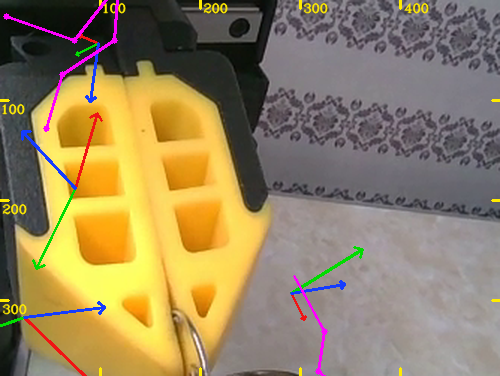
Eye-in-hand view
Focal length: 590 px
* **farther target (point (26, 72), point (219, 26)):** point (219, 26)
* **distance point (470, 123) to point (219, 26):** 677 millimetres
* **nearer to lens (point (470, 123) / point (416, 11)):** point (416, 11)
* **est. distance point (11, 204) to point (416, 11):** 636 millimetres
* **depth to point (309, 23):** 654 millimetres
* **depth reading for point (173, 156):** 117 millimetres
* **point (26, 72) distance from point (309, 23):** 570 millimetres
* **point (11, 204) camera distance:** 102 millimetres
